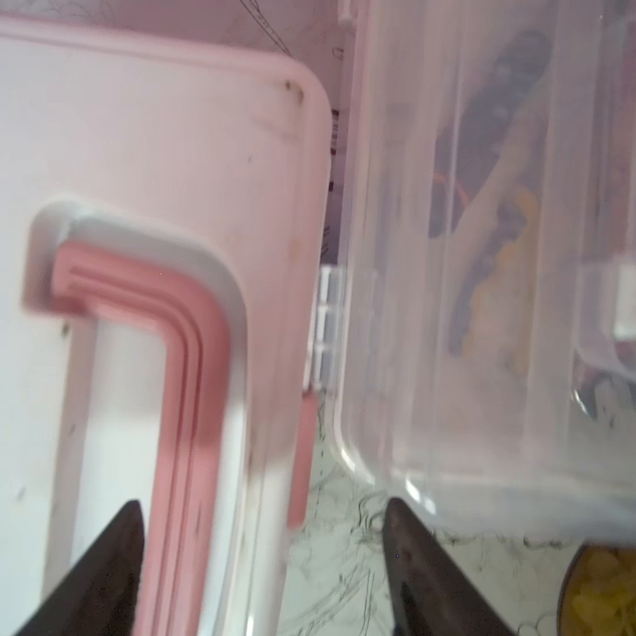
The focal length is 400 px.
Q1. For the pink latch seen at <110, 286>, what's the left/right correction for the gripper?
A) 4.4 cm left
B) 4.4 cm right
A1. A) 4.4 cm left

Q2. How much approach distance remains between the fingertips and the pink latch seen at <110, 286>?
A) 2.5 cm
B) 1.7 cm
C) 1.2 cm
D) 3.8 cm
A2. D) 3.8 cm

